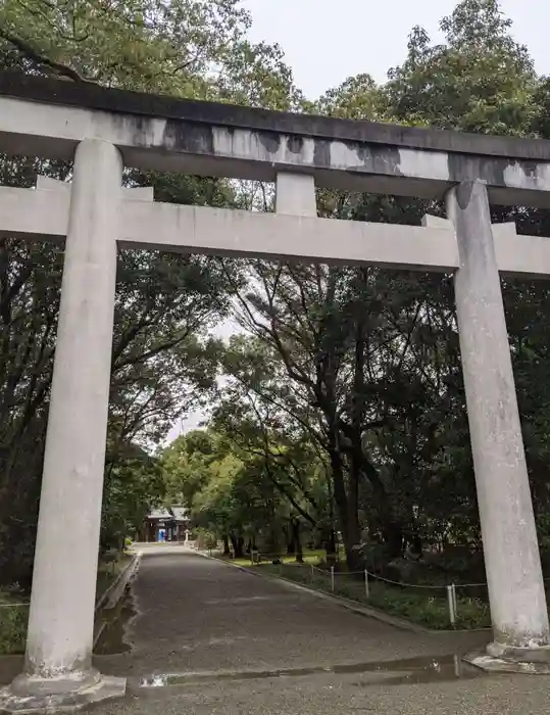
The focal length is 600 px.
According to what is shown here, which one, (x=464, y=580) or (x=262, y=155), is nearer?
(x=262, y=155)

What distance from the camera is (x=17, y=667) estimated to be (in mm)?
6922

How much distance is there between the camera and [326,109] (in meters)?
13.3

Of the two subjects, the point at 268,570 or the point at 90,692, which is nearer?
the point at 90,692

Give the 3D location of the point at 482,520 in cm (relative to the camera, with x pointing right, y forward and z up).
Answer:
(236, 682, -186)

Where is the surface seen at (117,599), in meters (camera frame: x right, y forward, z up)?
(-4.07, 15.50, -6.26)

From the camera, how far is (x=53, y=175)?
37.4ft

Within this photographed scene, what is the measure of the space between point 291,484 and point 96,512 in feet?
67.9

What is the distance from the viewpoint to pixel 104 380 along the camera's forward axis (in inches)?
244

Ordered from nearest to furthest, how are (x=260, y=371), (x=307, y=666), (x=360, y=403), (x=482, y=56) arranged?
(x=307, y=666) → (x=482, y=56) → (x=360, y=403) → (x=260, y=371)

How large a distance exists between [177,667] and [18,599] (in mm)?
5914

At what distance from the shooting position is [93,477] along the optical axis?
5836 millimetres

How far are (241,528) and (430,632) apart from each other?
2061 centimetres

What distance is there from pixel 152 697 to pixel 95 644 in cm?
391

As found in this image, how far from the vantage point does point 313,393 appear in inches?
755

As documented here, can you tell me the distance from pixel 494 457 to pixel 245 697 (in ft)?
11.9

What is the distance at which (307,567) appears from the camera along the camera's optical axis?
2173cm

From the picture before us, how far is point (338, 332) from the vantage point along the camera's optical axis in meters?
13.2

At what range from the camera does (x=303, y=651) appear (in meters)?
7.96

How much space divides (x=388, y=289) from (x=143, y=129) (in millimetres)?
6273

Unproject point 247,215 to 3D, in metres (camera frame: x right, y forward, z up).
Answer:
(-0.33, 7.07, 1.68)

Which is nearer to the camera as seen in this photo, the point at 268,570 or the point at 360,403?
the point at 360,403

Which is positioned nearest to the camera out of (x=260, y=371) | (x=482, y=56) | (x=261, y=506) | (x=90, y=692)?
(x=90, y=692)
